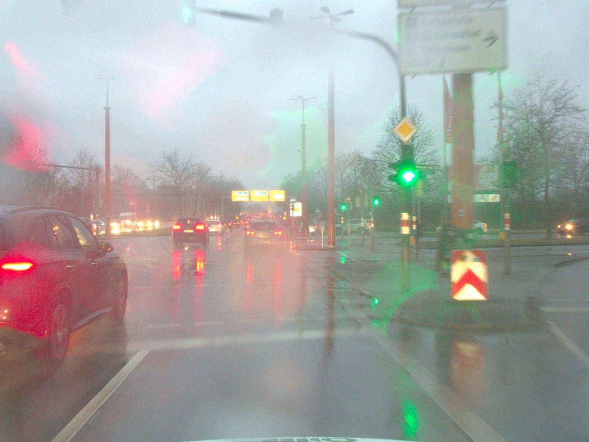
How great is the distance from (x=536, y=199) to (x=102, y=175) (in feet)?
128

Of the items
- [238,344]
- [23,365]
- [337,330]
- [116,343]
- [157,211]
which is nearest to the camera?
[23,365]

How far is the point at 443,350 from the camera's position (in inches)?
371

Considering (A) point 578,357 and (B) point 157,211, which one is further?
(B) point 157,211

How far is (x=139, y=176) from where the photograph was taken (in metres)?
44.8

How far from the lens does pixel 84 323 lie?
7.22 metres

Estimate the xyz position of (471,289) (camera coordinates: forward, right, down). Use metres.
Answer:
(9.48, 2.79, 1.03)

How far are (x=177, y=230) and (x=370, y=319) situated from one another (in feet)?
76.2

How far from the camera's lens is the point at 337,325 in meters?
9.73

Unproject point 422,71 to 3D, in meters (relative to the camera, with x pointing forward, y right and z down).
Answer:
(11.20, 2.40, -2.67)

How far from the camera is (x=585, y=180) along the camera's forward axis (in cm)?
912

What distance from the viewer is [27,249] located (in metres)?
5.42

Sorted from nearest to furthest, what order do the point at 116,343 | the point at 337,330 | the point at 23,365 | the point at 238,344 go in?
the point at 23,365, the point at 116,343, the point at 238,344, the point at 337,330

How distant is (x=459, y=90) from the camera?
37.2 ft

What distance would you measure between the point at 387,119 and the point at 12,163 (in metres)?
39.4

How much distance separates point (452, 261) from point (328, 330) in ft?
8.08

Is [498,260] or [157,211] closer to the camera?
[498,260]

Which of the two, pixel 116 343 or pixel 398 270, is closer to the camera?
pixel 116 343

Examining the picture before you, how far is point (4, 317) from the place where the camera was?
15.4 feet

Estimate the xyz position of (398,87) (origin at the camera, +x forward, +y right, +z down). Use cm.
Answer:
(1300, 227, -278)

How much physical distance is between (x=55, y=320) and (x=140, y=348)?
1.41 metres

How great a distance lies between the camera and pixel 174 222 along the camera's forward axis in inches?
1241

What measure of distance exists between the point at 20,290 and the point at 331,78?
7.96 m
